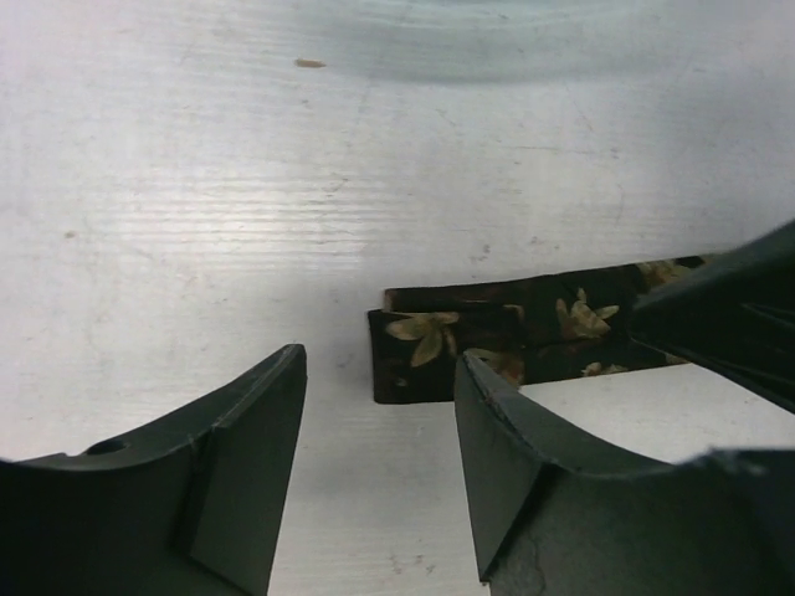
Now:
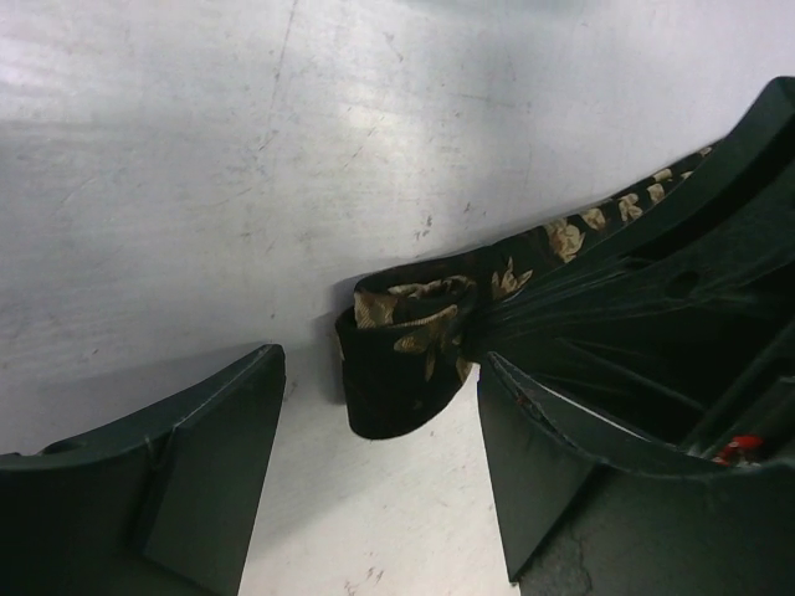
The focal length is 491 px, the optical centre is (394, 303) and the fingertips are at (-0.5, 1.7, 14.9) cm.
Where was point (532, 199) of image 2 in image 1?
[628, 238]
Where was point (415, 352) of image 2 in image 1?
[402, 338]
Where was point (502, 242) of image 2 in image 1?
[570, 274]
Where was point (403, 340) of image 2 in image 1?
[391, 326]
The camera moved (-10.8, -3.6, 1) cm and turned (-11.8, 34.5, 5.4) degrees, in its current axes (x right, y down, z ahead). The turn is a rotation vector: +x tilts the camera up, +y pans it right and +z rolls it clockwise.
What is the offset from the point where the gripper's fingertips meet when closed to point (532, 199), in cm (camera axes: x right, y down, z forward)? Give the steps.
Same point in image 1: (628, 238)
Lens distortion: small
With the camera's turn undone = (628, 238) rotated by (11.8, -34.5, -5.4) degrees = (307, 131)
Shift in x = 307 - 532 = -225 px
Pixels from centre = 307 - 394 = -87 px
Depth = (focal length × move right - pixels from centre × move ahead) / shift = (491 × (-10.8) - (-87) × 1) / (-225) = (-5302.8 - (-87)) / (-225) = -5215.8 / (-225) = 23.2 cm
Right of the camera = (x - centre x) × depth / focal length = (532 - 394) × 23.2 / 491 = 6.5 cm
Down from the camera = (y - centre y) × depth / focal length = (199 - 303) × 23.2 / 491 = -4.9 cm
Offset = (right, down, depth) - fingertips = (6.5, -4.9, 23.2) - (-0.5, 1.7, 14.9) = (7.0, -6.6, 8.3) cm
If I closed now, would that point be between the fingertips? no
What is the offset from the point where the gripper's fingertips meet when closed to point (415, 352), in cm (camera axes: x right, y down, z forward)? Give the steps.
Same point in image 1: (402, 338)
Lens distortion: small
With the camera's turn undone = (402, 338) rotated by (11.8, -34.5, -5.4) degrees = (65, 245)
Shift in x = 65 - 415 = -350 px
Pixels from centre = 65 - 394 = -329 px
Depth = (focal length × move right - pixels from centre × move ahead) / shift = (491 × (-10.8) - (-329) × 1) / (-350) = (-5302.8 - (-329)) / (-350) = -4973.8 / (-350) = 14.2 cm
Right of the camera = (x - centre x) × depth / focal length = (415 - 394) × 14.2 / 491 = 0.6 cm
Down from the camera = (y - centre y) × depth / focal length = (352 - 303) × 14.2 / 491 = 1.4 cm
Offset = (right, down, depth) - fingertips = (0.6, 1.4, 14.2) - (-0.5, 1.7, 14.9) = (1.1, -0.3, -0.7) cm
If I closed now, would that point be between the fingertips? yes
